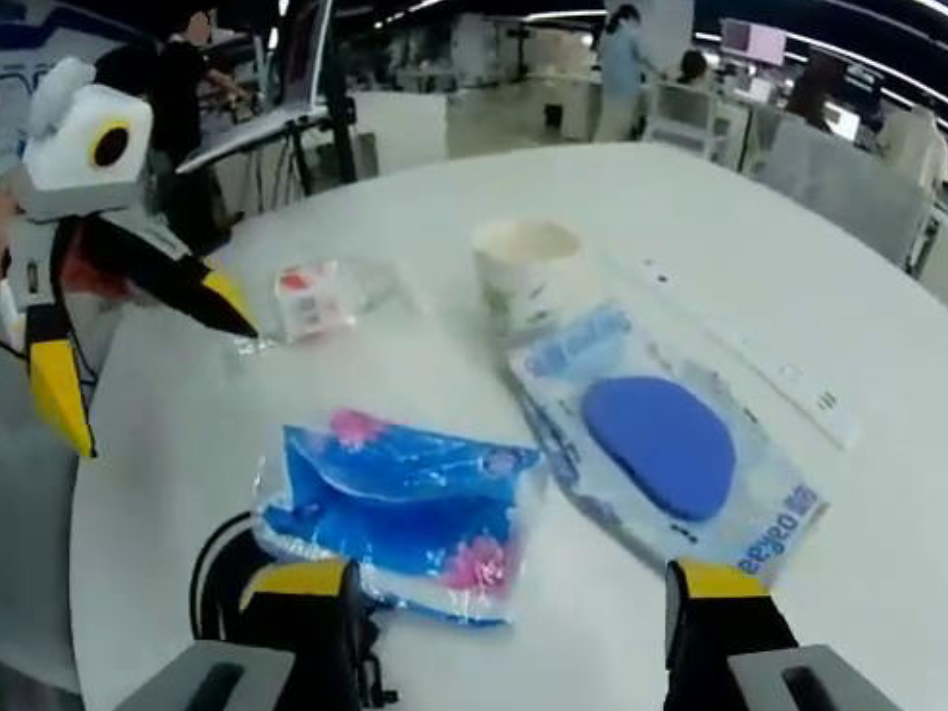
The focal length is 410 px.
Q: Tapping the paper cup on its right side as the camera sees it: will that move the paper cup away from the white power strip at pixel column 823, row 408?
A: yes
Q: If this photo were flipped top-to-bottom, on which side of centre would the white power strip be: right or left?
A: right
